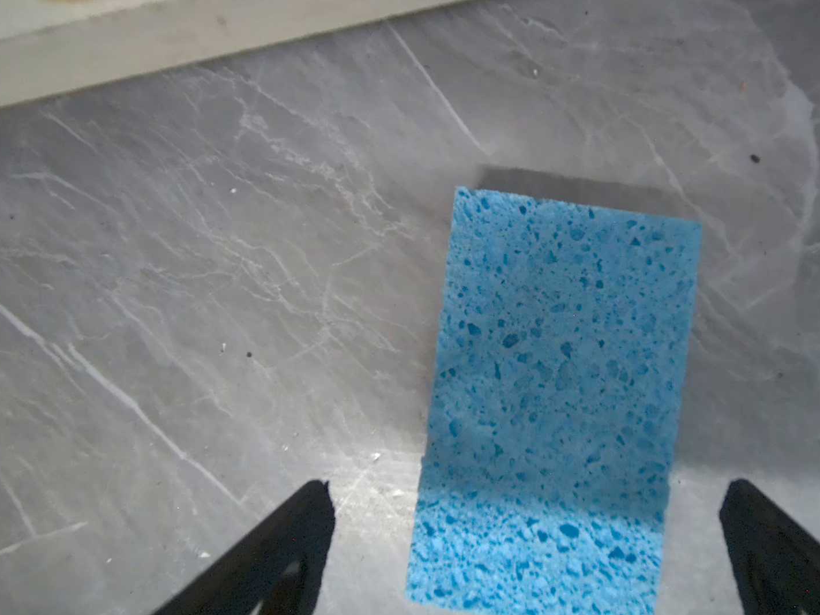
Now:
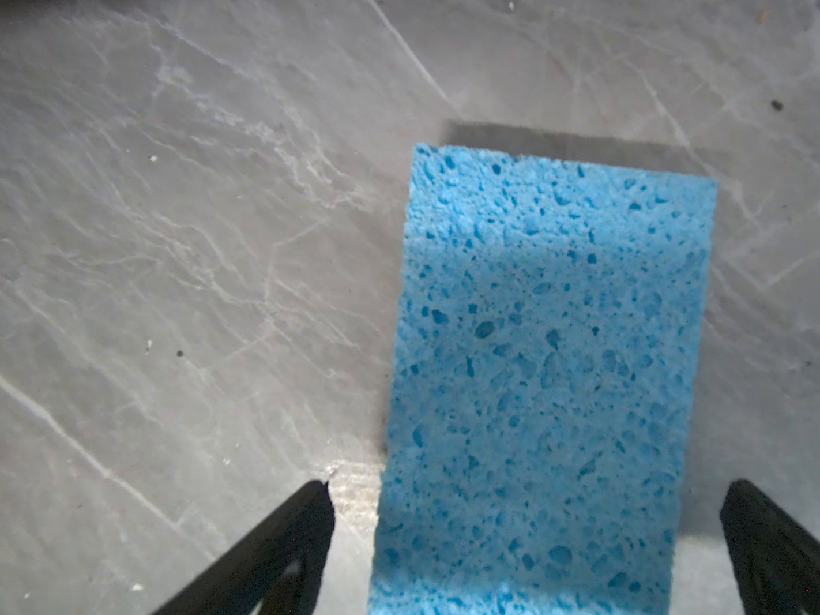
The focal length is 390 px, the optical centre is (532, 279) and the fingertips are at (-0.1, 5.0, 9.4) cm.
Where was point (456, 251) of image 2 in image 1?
[488, 276]
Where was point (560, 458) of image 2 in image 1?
[571, 449]
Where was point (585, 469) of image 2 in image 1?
[591, 458]
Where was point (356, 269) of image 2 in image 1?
[400, 287]
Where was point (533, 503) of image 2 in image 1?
[547, 486]
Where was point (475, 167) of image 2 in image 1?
[505, 207]
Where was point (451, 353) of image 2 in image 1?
[482, 359]
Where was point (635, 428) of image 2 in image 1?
[633, 425]
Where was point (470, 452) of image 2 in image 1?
[496, 441]
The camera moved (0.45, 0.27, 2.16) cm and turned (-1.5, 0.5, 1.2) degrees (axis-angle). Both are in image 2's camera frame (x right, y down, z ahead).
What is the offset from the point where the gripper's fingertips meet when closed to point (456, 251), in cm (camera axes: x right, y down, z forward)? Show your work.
Same point in image 1: (488, 276)
Lens distortion: small
Corrected for the turn = (488, 276) rotated by (1.5, -0.5, -1.2) degrees = (484, 267)
Shift in x = 484 - 456 = 28 px
Pixels from centre = 484 - 532 = -48 px
Depth = (focal length * move right - pixels from centre * move ahead) / shift = (390 * 0.45 - (-48) * 2.16) / 28 = (175.5 - (-103.68)) / 28 = 279.18 / 28 = 10.0 cm
Right of the camera = (x - centre x) * depth / focal length = (456 - 532) * 10.0 / 390 = -1.9 cm
Down from the camera = (y - centre y) * depth / focal length = (251 - 279) * 10.0 / 390 = -0.7 cm
Offset = (right, down, depth) - fingertips = (-1.9, -0.7, 10.0) - (-0.1, 5.0, 9.4) = (-1.8, -5.7, 0.6) cm
Between the fingers? no
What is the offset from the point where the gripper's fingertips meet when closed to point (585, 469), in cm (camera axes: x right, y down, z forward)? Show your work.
Same point in image 1: (591, 458)
Lens distortion: small
Corrected for the turn = (591, 458) rotated by (1.5, -0.5, -1.2) degrees = (590, 444)
Shift in y = 444 - 469 = -25 px
Pixels from centre = 444 - 279 = 165 px
Depth = (focal length * move down - pixels from centre * move ahead) / shift = (390 * 0.27 - 165 * 2.16) / (-25) = (105.3 - 356.4) / (-25) = -251.1 / (-25) = 10.0 cm
Right of the camera ≈ 1.4 cm
Down from the camera ≈ 4.6 cm
Offset = (right, down, depth) - fingertips = (1.4, 4.6, 10.0) - (-0.1, 5.0, 9.4) = (1.5, -0.4, 0.6) cm
Between the fingers? maybe
